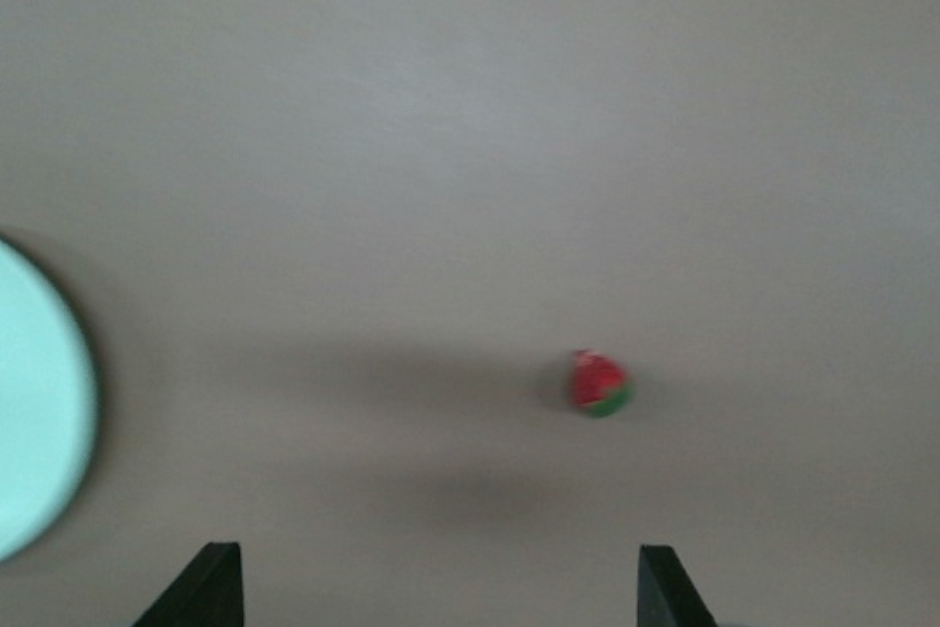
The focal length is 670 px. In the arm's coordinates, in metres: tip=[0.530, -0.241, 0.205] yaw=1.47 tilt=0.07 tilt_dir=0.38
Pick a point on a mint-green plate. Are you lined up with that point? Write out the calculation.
Mint-green plate: at (12, 403)
Spot straight below the gripper: (452, 362)
Offset right in the picture ≈ -0.236 m
Offset up in the picture ≈ -0.014 m
Picture right, in the arm's axes = (cos(yaw), sin(yaw)) = (cos(1.47), sin(1.47)) = (0.101, 0.995)
Picture up, in the arm's axes = (-sin(yaw), cos(yaw)) = (-0.995, 0.101)
Move = offset right × picture right + offset up × picture up = -0.236 × (0.101, 0.995) + (-0.014) × (-0.995, 0.101) = (-0.010, -0.236) m
New position = tip + move = (0.530, -0.241) + (-0.010, -0.236) = (0.520, -0.477) m
Distance to move = √((-0.010)² + (-0.236)²) = 0.236 m
Lined up (within 0.02 m)? 0.236 ≥ 0.02, so no
